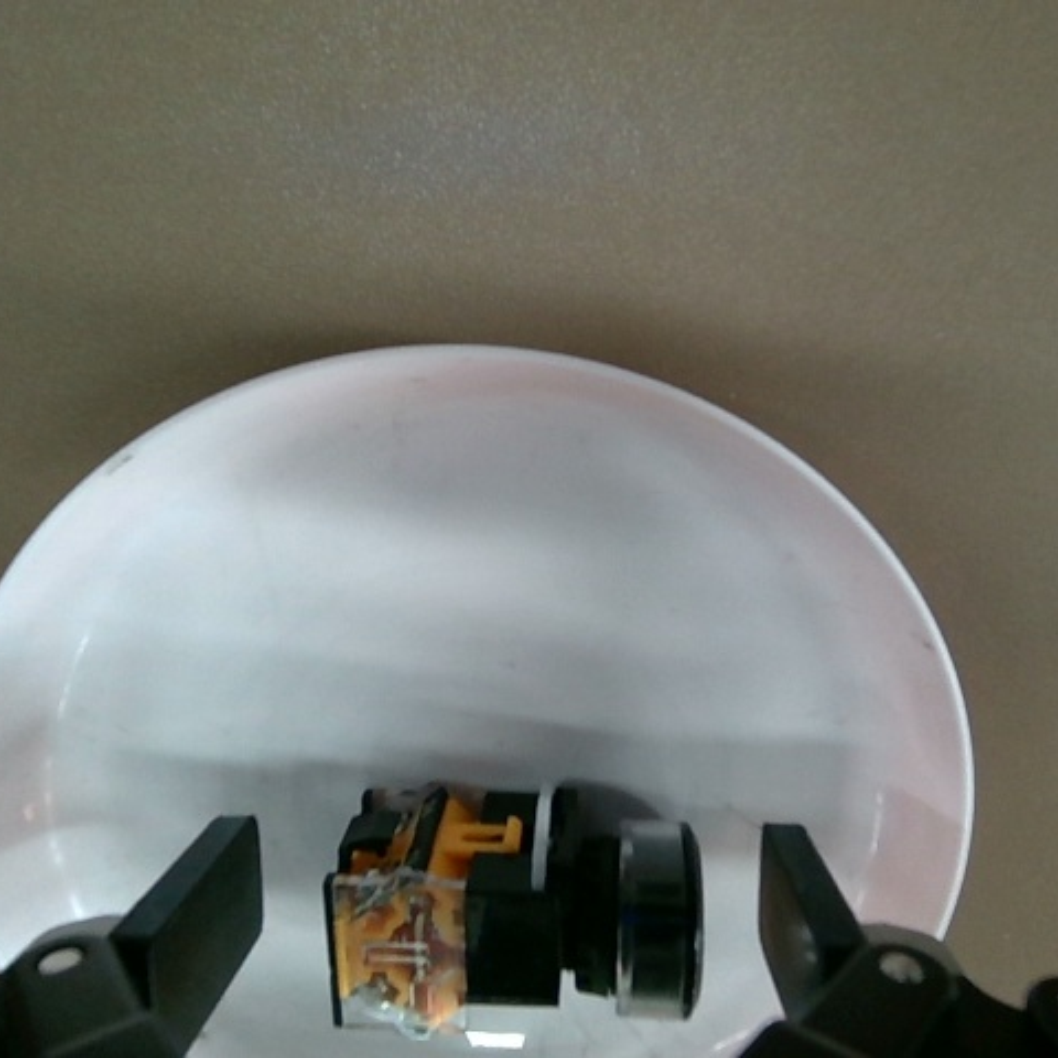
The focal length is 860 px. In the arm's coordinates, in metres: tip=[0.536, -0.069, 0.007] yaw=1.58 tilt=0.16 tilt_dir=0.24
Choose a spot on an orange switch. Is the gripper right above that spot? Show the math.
Orange switch: pixel (514, 900)
Spot straight below the gripper: (517, 843)
Offset right in the image ≈ 0.000 m
Offset up in the image ≈ 0.004 m
Image right, in the arm's axes = (cos(yaw), sin(yaw)) = (cos(1.58), sin(1.58)) = (-0.009, 1.000)
Image up, in the arm's axes = (-sin(yaw), cos(yaw)) = (-1.000, -0.009)
Move = offset right * image right + offset up * image up = 0.000 * (-0.009, 1.000) + 0.004 * (-1.000, -0.009) = (-0.004, 0.000) m
Goal = tip + move = (0.536, -0.069) + (-0.004, 0.000) = (0.532, -0.069) m
Distance to move = sqrt((-0.004)^2 + 0.000^2) = 0.004 m
Lined up (within 0.02 m)? 0.004 < 0.02, so yes
